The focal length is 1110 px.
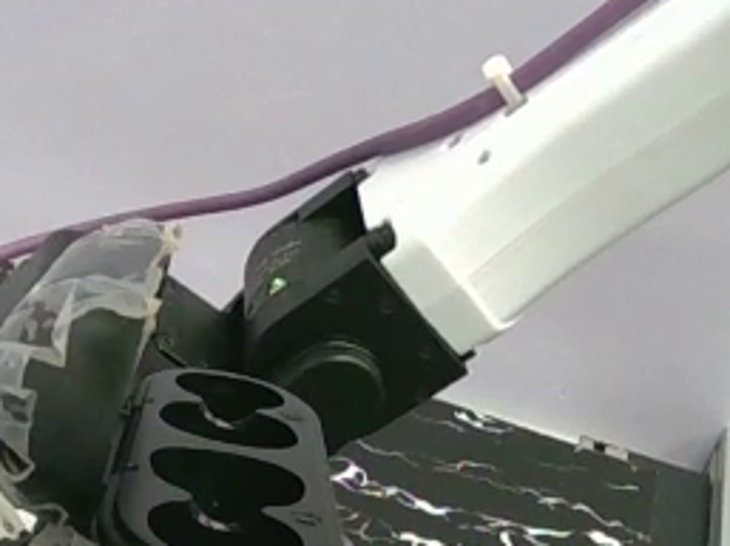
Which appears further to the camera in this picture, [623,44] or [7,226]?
[7,226]

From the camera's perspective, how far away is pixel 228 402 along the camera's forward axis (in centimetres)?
13.4

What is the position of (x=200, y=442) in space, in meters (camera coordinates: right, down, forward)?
(-0.018, 0.018, 0.117)

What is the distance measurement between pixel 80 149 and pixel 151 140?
6.4cm

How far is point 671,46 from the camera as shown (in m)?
0.337

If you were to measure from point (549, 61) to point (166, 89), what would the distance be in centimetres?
52.2

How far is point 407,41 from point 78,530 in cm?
70.7

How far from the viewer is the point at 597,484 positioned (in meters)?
0.746

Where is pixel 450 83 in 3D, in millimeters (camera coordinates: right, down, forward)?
(55, -126, 785)

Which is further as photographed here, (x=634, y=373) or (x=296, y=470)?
(x=634, y=373)

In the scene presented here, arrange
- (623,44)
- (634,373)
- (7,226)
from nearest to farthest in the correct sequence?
(623,44) → (634,373) → (7,226)

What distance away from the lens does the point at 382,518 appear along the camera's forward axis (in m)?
0.669

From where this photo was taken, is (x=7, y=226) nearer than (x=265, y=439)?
No

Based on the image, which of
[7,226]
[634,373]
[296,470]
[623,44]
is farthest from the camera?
[7,226]

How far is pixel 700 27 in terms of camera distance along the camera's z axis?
33.4 centimetres

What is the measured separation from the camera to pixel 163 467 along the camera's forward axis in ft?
0.371

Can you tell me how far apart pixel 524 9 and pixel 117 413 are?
694 millimetres

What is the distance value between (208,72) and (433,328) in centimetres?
51.3

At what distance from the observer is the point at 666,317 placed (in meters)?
0.817

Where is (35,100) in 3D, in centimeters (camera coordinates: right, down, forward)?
(-26.1, -13.6, 86.8)

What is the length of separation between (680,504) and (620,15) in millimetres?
476

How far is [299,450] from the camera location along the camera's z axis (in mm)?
124

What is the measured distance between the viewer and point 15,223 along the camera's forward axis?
91.9 centimetres
